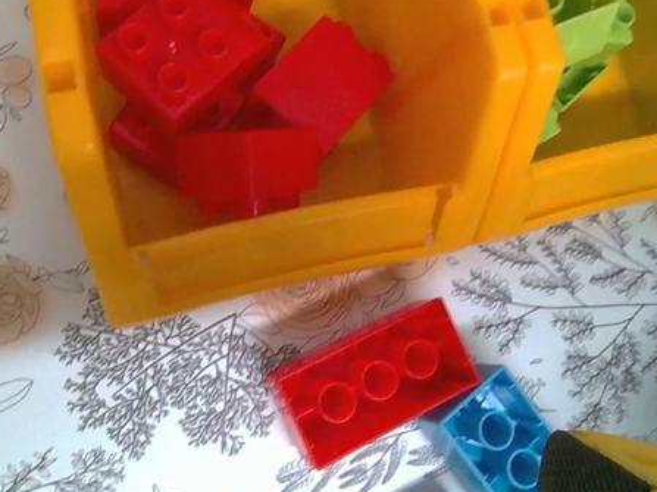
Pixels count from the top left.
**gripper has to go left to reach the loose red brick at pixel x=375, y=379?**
nope

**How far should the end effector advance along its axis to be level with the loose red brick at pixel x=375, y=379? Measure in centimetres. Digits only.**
8.2

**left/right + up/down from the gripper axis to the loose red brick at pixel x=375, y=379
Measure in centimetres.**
right 3.9 / down 4.8

